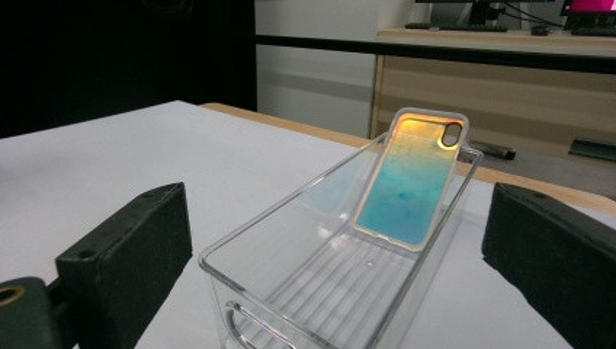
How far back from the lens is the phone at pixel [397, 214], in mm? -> roughly 296 mm
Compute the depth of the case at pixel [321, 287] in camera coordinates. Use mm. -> roughly 240 mm
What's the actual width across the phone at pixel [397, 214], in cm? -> roughly 7.1 cm
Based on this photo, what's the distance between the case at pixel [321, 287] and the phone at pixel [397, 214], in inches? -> roughly 4.1 in
